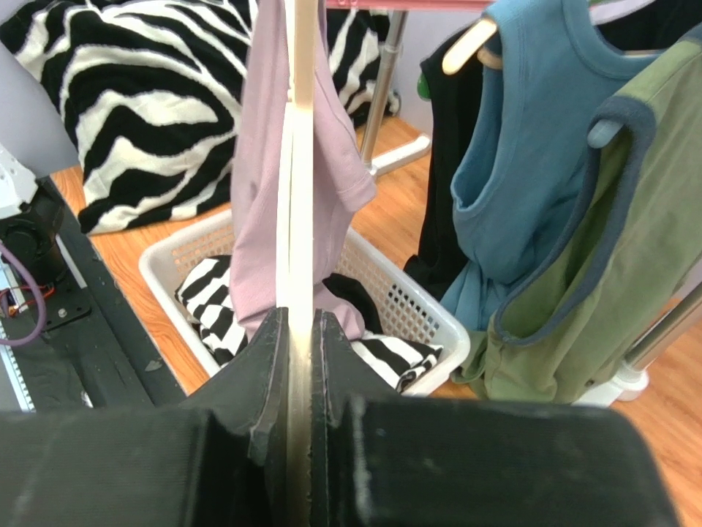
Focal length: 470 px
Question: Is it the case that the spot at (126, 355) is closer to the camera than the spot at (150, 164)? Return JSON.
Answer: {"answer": true}

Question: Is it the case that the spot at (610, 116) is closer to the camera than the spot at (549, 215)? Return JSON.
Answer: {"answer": true}

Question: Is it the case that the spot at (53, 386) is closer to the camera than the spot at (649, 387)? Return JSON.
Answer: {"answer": true}

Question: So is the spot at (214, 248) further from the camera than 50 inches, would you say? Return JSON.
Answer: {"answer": false}

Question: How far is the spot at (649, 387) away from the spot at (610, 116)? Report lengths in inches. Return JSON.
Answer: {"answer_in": 19}

